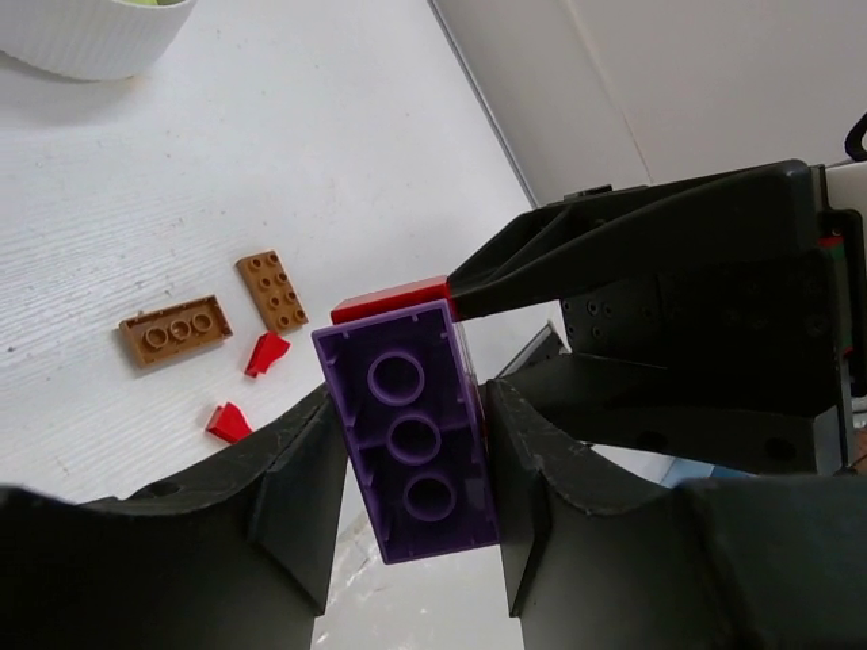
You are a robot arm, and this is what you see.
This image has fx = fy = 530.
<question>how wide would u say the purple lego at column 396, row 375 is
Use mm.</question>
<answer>31 millimetres</answer>
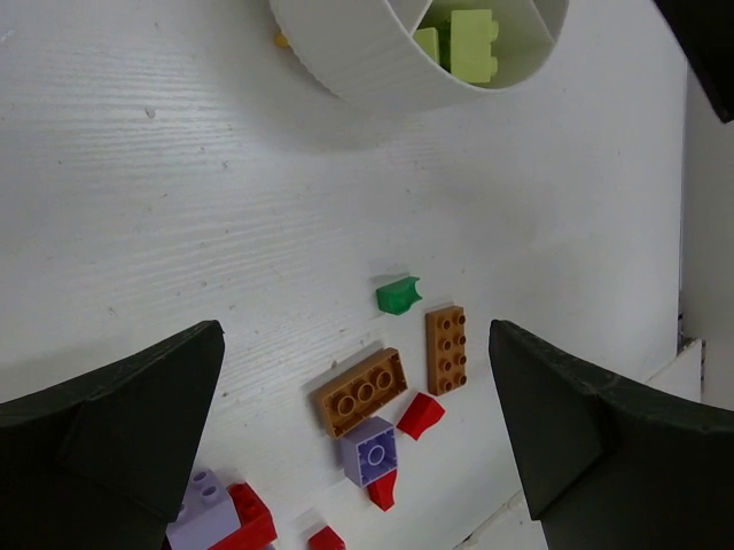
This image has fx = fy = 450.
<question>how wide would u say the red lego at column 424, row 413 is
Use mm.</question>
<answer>20 millimetres</answer>
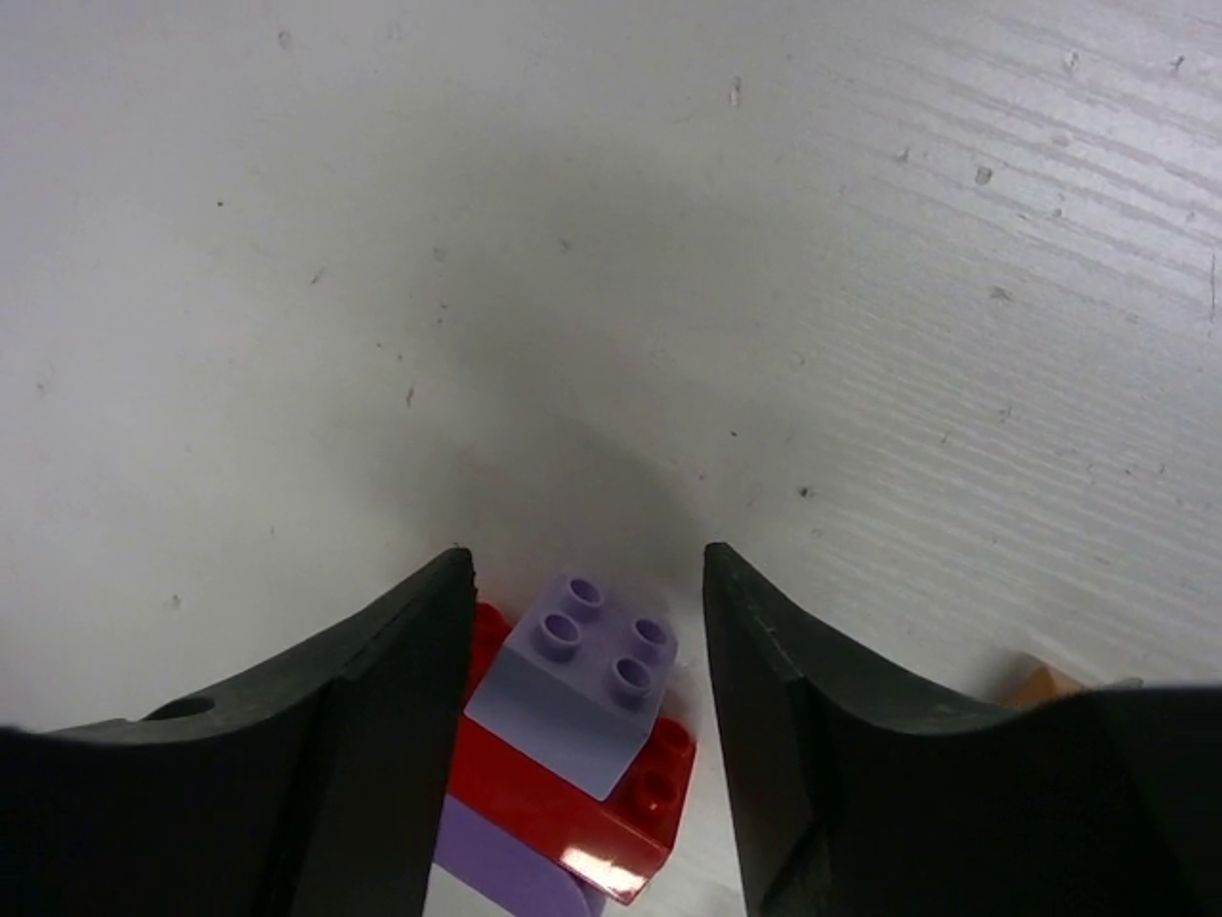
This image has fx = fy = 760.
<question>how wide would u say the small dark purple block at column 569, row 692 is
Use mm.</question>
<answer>31 millimetres</answer>
